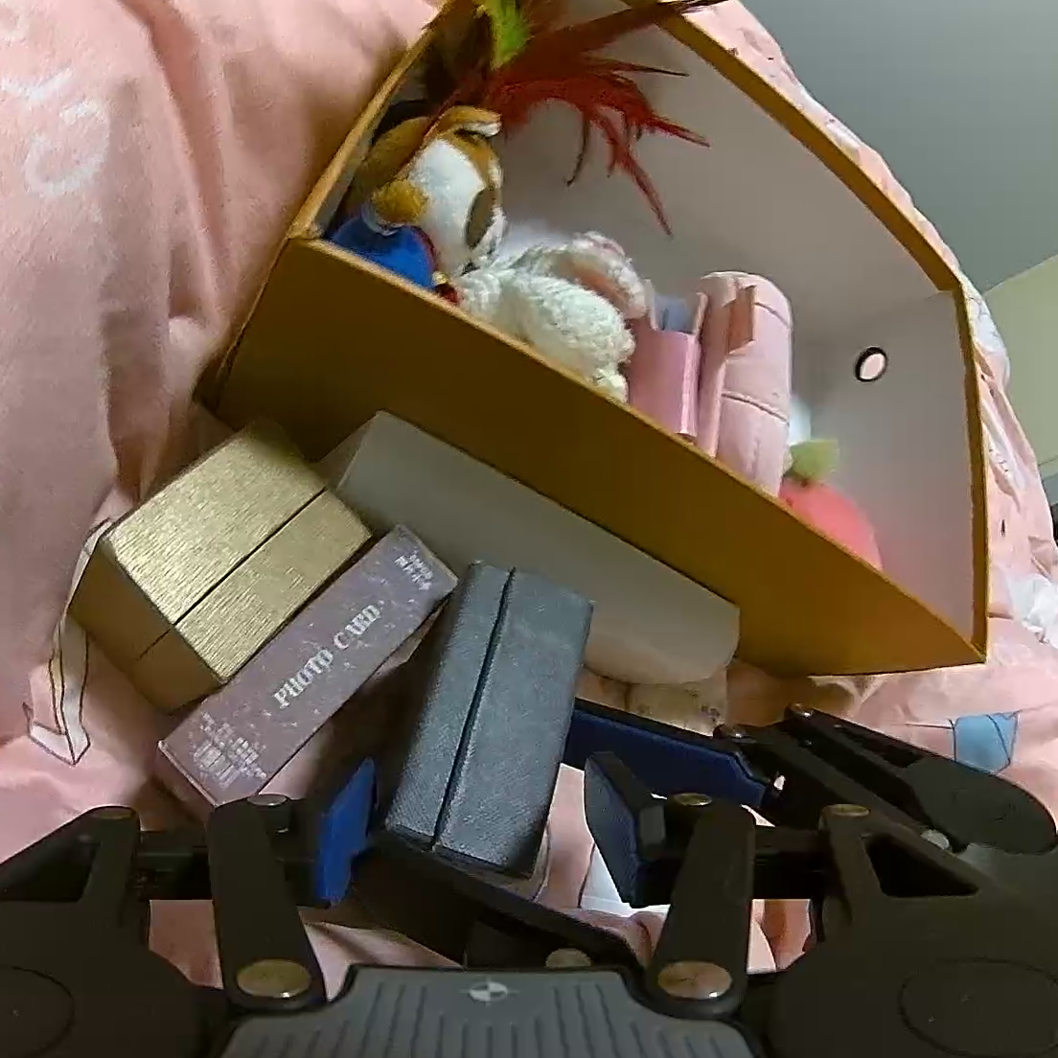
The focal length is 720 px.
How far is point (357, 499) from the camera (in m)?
0.19
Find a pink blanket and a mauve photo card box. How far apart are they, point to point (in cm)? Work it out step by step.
Pink blanket: at (6, 196), depth ≈ 8.8 cm
Mauve photo card box: at (293, 685), depth ≈ 16.2 cm
Offset in the image plane ≈ 9.8 cm
Depth offset = 16.2 − 8.8 = 7.4 cm
Straight-line distance = √(offset in the image plane² + depth offset²) = √(9.8² + 7.4²) = 12.3 cm
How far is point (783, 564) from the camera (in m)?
0.22
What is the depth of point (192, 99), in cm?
14.1
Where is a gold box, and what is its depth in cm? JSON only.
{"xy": [203, 572], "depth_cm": 15.2}
